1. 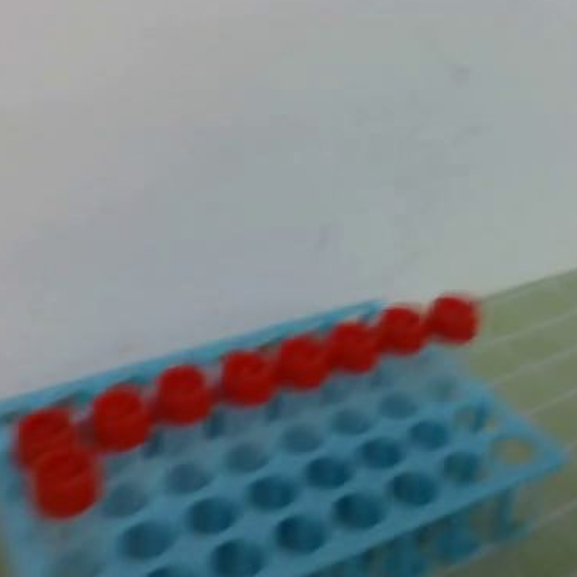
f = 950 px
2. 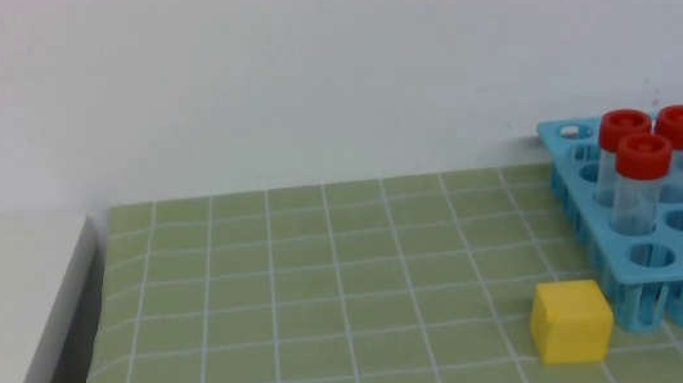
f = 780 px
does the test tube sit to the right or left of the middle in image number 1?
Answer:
left
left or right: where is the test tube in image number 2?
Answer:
right
